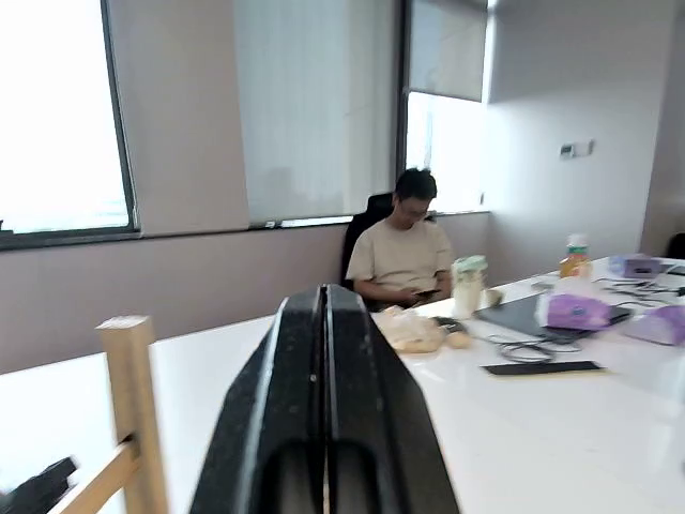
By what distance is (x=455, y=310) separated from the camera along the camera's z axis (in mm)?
899

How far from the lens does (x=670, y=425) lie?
43.5cm

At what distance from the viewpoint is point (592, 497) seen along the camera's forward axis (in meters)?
0.34

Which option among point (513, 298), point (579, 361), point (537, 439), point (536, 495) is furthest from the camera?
point (513, 298)

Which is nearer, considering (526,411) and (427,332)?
(526,411)

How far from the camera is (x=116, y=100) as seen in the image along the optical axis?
4.108ft

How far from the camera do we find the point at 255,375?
65 millimetres

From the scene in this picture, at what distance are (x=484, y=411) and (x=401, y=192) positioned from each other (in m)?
1.02

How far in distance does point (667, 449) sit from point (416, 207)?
3.479ft

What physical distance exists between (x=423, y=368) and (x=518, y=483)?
0.27 m

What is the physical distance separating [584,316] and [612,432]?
0.35 m

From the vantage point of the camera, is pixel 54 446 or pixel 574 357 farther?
pixel 574 357

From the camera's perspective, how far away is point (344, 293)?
3.45 inches

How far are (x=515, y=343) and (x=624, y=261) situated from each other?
82.5 centimetres

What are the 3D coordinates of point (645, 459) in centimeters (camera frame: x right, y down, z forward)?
(37.6, 22.0, 38.2)

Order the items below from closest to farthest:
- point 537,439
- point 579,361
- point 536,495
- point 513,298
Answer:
point 536,495 → point 537,439 → point 579,361 → point 513,298

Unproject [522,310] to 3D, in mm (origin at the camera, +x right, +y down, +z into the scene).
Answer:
(505, 90, 861)

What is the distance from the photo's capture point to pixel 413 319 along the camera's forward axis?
2.459 feet

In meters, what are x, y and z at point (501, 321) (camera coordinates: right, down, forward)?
(0.416, 0.113, 0.798)

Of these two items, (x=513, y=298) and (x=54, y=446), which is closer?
(x=54, y=446)

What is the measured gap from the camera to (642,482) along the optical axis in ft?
1.16

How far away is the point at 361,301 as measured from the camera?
0.08 metres

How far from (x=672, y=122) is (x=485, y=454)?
2.16m
